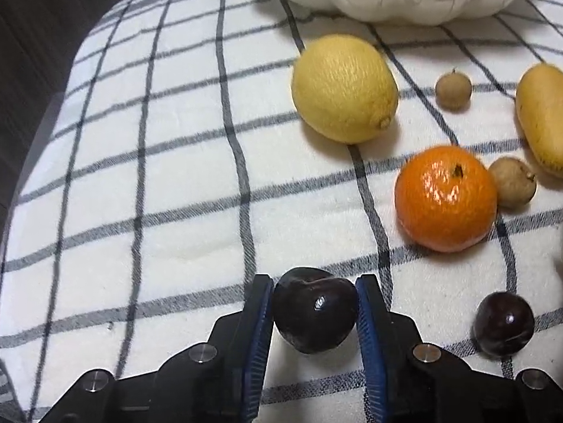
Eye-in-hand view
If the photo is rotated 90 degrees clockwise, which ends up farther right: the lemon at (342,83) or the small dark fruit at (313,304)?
The lemon.
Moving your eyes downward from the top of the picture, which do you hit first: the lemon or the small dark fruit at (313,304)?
The lemon.
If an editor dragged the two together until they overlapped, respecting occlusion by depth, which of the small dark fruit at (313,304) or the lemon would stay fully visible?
The small dark fruit.
